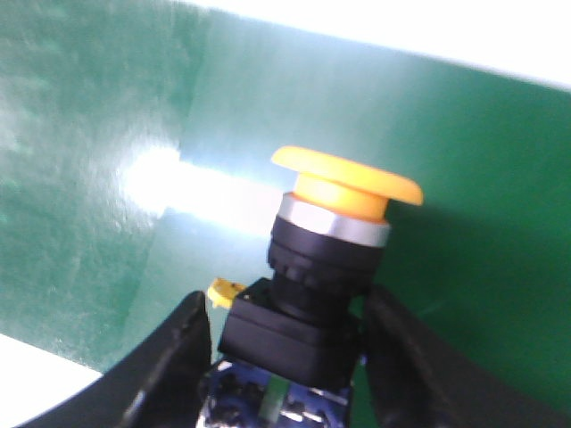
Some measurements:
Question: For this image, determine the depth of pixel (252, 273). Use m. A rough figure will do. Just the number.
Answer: 0.18

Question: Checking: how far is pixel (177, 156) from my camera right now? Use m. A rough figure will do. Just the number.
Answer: 0.18

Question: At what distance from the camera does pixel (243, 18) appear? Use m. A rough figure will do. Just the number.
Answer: 0.18

